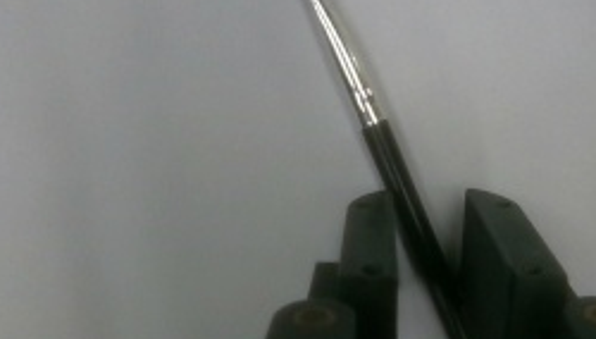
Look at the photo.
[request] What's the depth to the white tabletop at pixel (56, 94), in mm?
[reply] The depth of the white tabletop at pixel (56, 94) is 122 millimeters.
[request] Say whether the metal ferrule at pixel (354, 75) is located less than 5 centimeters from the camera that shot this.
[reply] nope
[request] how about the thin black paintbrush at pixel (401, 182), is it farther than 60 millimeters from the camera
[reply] yep
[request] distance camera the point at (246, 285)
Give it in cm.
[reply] The z-distance from the camera to the point at (246, 285) is 11.6 centimeters.
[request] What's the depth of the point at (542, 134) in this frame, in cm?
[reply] From where the picture was taken, the point at (542, 134) is about 10.5 centimeters away.
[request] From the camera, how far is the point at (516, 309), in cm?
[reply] In this image, the depth of the point at (516, 309) is roughly 6.7 centimeters.
